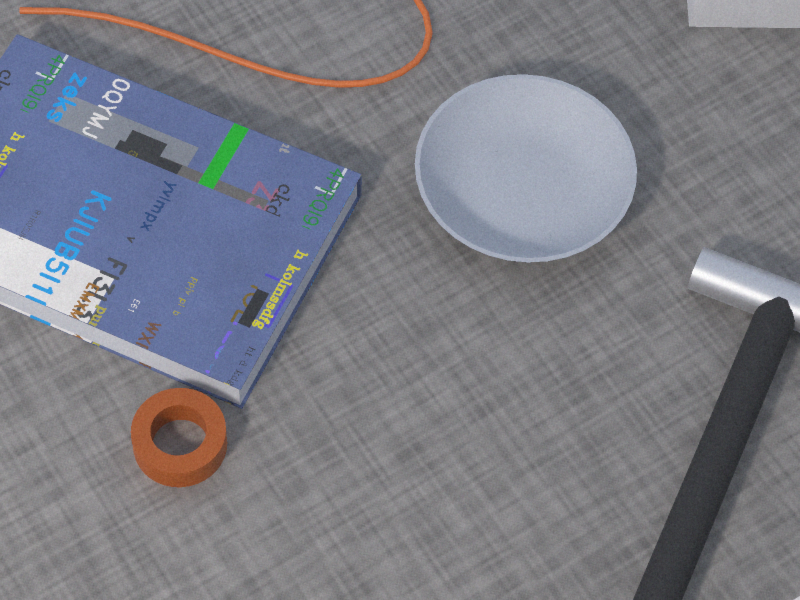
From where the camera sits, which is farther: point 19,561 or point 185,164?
point 185,164

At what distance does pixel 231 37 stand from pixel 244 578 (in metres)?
0.372

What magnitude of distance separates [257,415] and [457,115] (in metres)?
0.233

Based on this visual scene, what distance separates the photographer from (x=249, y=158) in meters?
1.409

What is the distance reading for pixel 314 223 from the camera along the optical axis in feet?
4.551

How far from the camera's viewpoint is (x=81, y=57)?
4.831ft

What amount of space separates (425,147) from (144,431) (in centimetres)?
25.2

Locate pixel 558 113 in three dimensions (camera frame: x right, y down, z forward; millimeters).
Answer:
(99, -116, 1446)

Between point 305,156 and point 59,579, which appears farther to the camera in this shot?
point 305,156

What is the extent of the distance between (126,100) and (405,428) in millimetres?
272

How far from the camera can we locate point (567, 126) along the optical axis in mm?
1445

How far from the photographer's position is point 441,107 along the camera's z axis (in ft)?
4.691

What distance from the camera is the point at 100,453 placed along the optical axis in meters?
1.337

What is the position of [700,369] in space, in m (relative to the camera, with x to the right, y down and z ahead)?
(0.178, 0.041, 1.374)

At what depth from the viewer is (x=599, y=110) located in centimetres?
143.4

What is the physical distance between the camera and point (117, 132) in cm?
141.5
